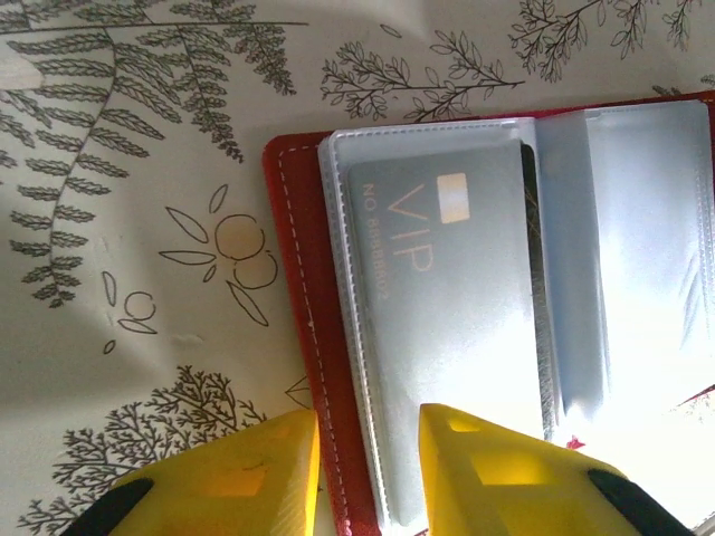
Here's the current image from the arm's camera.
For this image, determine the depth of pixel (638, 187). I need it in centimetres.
13 cm
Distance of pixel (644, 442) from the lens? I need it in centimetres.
15 cm
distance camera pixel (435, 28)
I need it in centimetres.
11 cm
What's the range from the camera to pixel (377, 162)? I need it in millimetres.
91 mm
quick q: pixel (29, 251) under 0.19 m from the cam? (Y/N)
Y
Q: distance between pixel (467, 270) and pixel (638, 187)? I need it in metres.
0.07 m
